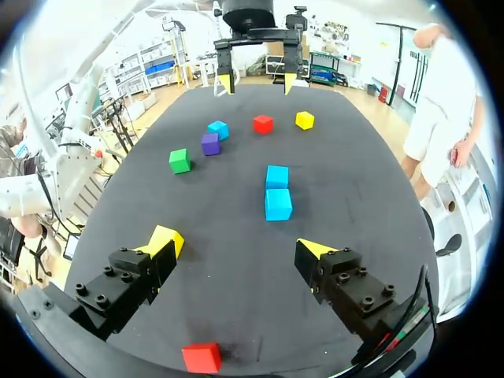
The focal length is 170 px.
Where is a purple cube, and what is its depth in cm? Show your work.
Location: (210, 143)
Endpoints: (209, 133), (211, 155)
Apparent span = √((211 − 209)² + (155 − 133)²) = 22 px
Actual span ≈ 4.0 cm
Distance from the camera = focal length × actual span / apparent span = 170 × 4.0 / 22 = 30.9 cm
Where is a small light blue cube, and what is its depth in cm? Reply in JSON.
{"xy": [219, 127], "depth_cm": 31.8}
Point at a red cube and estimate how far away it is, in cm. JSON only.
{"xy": [263, 122], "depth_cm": 32.3}
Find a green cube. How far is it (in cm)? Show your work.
Location: (179, 157)
Endpoints: (177, 150), (182, 173)
Apparent span = √((182 − 177)² + (173 − 150)²) = 24 px
Actual span ≈ 4.0 cm
Distance from the camera = focal length × actual span / apparent span = 170 × 4.0 / 24 = 28.3 cm
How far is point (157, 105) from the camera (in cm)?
265.4
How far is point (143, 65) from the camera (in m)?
3.113
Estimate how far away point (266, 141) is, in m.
0.327
